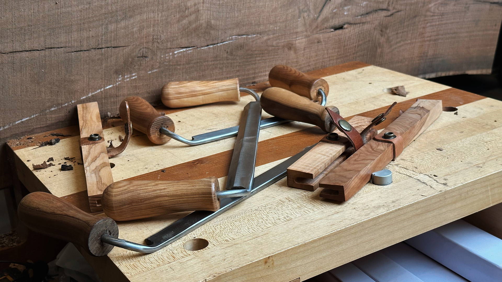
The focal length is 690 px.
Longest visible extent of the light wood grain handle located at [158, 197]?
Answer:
roughly 12.1 cm
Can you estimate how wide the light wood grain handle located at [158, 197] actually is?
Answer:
roughly 3.5 cm
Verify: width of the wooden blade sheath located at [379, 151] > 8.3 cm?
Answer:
no
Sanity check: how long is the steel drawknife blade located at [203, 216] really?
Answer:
roughly 23.0 cm
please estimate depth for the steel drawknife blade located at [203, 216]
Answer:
roughly 74.0 cm
